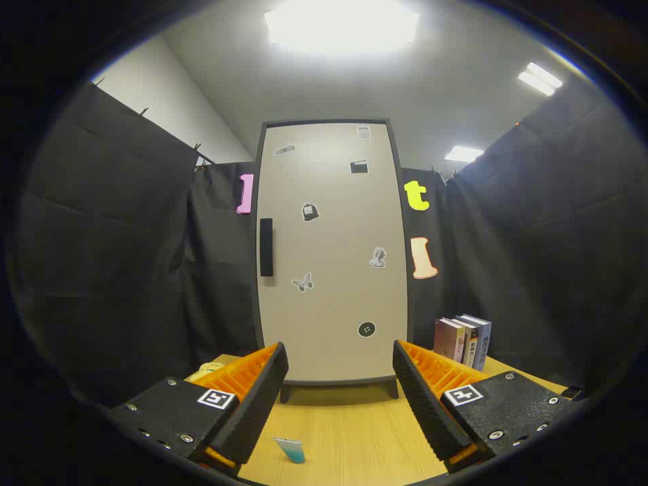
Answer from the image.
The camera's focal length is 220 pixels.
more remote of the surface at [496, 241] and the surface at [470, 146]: the surface at [470, 146]
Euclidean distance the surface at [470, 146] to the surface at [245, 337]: 334 cm
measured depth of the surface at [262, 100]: 179 cm
